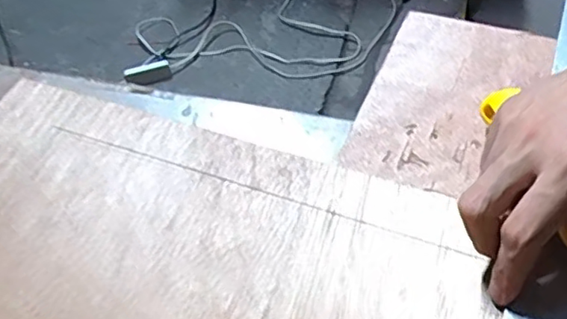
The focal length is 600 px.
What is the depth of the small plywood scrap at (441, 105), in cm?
41.7
